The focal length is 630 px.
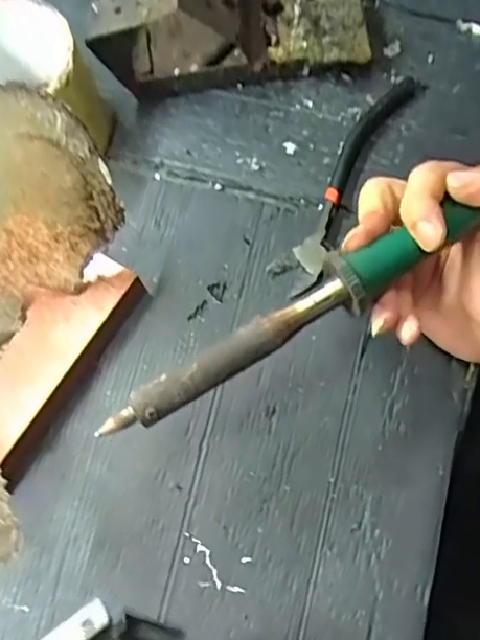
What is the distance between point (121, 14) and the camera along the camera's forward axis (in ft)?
1.372

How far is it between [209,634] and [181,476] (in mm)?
92

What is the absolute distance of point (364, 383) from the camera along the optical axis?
0.377 m

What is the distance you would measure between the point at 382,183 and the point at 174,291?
0.473ft

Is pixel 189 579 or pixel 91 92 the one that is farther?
pixel 91 92

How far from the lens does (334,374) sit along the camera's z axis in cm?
38.3

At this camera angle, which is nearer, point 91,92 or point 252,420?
point 252,420

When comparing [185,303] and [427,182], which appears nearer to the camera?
[427,182]

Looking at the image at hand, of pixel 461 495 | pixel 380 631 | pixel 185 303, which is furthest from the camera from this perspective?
pixel 461 495

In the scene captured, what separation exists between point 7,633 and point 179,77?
372 millimetres

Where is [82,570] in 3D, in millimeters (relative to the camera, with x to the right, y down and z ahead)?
(-92, 145, 350)

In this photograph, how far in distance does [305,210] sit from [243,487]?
7.44 inches

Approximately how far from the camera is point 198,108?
0.466m

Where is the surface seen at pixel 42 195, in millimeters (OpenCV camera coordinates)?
(-103, -63, 357)

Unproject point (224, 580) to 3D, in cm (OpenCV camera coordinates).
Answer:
(-0.9, 14.9, 34.0)

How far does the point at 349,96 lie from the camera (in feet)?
1.513

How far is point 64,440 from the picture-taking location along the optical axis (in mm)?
384

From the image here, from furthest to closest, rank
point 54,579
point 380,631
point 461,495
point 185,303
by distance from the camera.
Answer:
point 461,495, point 185,303, point 54,579, point 380,631

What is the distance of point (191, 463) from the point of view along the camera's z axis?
369 mm

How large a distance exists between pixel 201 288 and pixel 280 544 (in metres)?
0.169

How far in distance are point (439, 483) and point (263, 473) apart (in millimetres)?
104

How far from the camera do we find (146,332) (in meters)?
0.404

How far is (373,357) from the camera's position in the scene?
0.379 m
